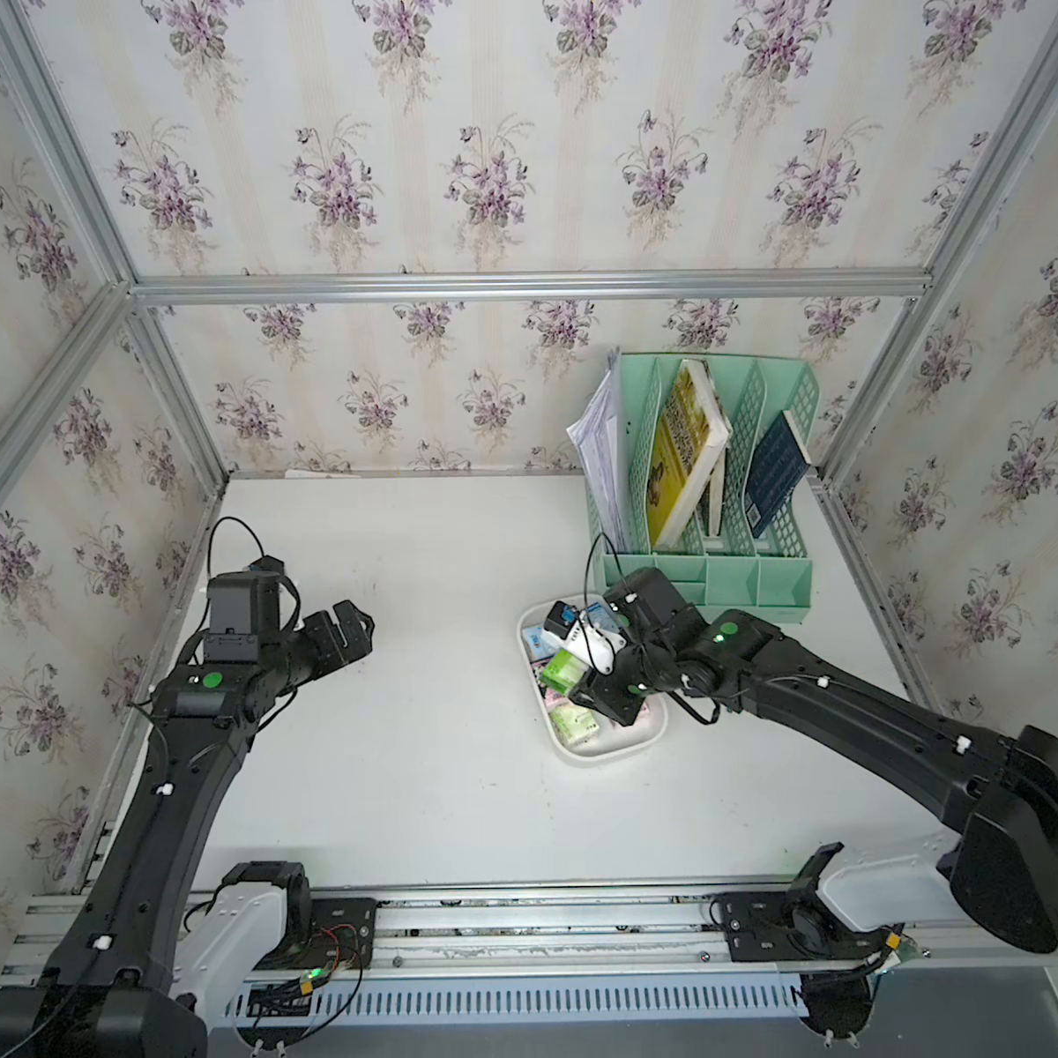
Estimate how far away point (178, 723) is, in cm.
50.8
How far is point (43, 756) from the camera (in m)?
0.811
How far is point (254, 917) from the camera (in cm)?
58.8
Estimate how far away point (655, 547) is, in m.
1.099
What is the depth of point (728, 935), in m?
0.743
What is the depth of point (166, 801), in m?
0.461
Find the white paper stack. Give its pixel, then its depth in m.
(597, 431), 0.879 m
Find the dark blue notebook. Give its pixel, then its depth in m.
(779, 463), 1.061 m
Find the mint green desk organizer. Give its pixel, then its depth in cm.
(722, 551), 112.2 cm
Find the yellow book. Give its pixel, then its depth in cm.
(693, 430), 96.1 cm
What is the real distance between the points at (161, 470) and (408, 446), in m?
0.424
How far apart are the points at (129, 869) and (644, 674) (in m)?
0.472
